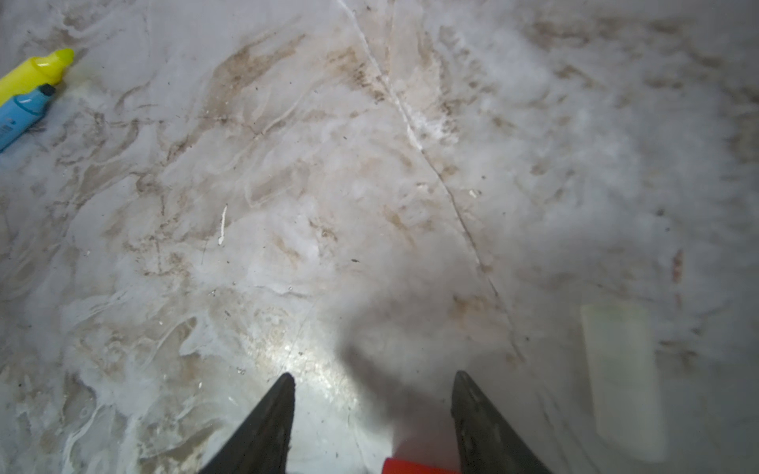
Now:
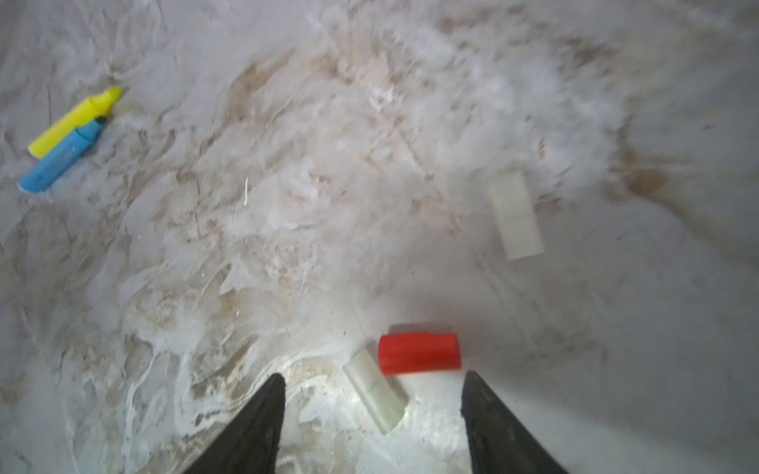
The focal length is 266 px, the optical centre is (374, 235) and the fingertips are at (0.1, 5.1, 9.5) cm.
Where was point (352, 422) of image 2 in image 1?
out of view
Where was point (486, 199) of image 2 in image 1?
[572, 324]
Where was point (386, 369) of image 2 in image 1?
out of view
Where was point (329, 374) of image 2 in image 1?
out of view
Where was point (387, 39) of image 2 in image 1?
[444, 41]
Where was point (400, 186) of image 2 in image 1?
[439, 270]
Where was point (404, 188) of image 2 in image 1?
[444, 274]
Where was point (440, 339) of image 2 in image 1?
out of view
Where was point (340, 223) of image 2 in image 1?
[346, 302]
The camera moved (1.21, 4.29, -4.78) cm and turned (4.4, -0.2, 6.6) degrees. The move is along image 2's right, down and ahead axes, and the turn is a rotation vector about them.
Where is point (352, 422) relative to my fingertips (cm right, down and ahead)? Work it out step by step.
In image 1: out of view, so can't triangulate
Depth ≈ 14.6 cm
Right of the camera ≈ -1.2 cm
Down from the camera ≈ 9.6 cm
Offset = (right, down, depth) - fingertips = (-1.2, 9.6, 14.6) - (0.1, 5.1, 9.5) = (-1.3, 4.5, 5.1) cm
Between the fingers? no
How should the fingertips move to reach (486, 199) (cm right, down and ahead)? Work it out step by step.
In image 1: (572, 324)
Lens distortion: small
Without the rotation = (572, 324) rotated by (-4.4, 0.2, -6.6) degrees = (589, 323)
Disparity in y = 323 - 199 = 124 px
Pixels from centre = 323 - 235 = 88 px
Depth = (focal length · move down - pixels from centre · move ahead) / disparity = (266 · 4.29 - 88 · (-4.78)) / 124 = (1141.14 - (-420.64)) / 124 = 1561.78 / 124 = 12.6 cm
Right of the camera = (x - centre x) · depth / focal length = (486 - 374) · 12.6 / 266 = 5.3 cm
Down from the camera = (y - centre y) · depth / focal length = (199 - 235) · 12.6 / 266 = -1.7 cm
Offset = (right, down, depth) - fingertips = (5.3, -1.7, 12.6) - (0.1, 5.1, 9.5) = (5.2, -6.8, 3.1) cm
Between the fingers? no
